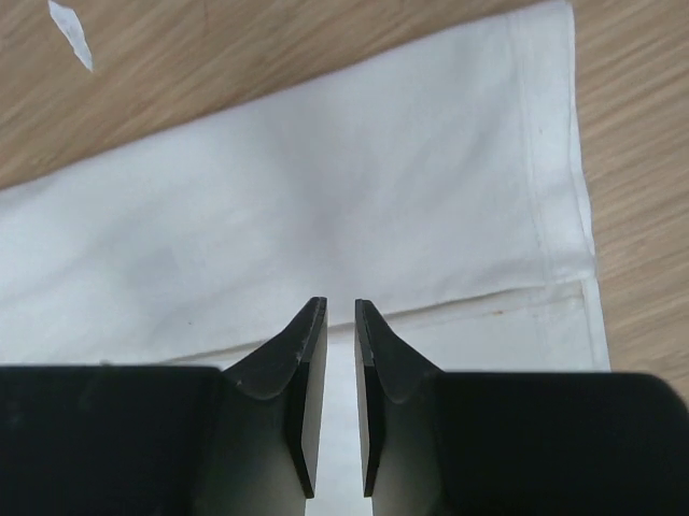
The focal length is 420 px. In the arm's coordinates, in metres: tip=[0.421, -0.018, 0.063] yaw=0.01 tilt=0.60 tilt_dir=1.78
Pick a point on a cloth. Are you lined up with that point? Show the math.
Cloth: at (410, 182)
Where the gripper would land if lowered vertically: (354, 267)
Gap right in the image: about 0.023 m
Gap up in the image: about 0.040 m
Image right, in the arm's axes = (cos(yaw), sin(yaw)) = (cos(0.01), sin(0.01)) = (1.000, 0.010)
Image up, in the arm's axes = (-sin(yaw), cos(yaw)) = (-0.010, 1.000)
Move = gap right * image right + gap up * image up = 0.023 * (1.000, 0.010) + 0.040 * (-0.010, 1.000) = (0.023, 0.040) m
Goal = tip + move = (0.421, -0.018) + (0.023, 0.040) = (0.444, 0.022) m
Distance to move = sqrt(0.023^2 + 0.040^2) = 0.046 m
Lined up (within 0.02 m)? 0.046 >= 0.02, so no
